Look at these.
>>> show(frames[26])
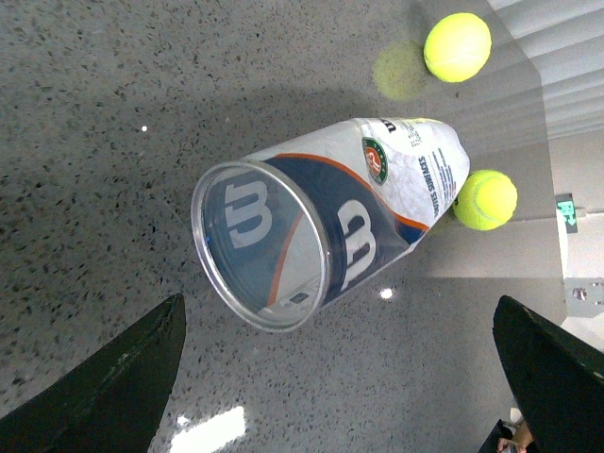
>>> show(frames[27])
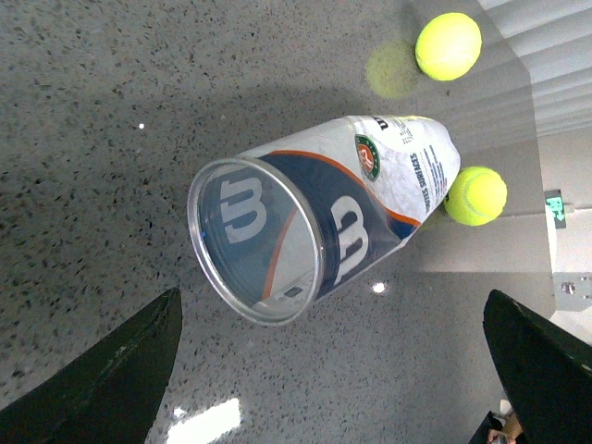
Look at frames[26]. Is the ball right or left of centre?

right

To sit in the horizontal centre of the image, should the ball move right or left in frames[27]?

left

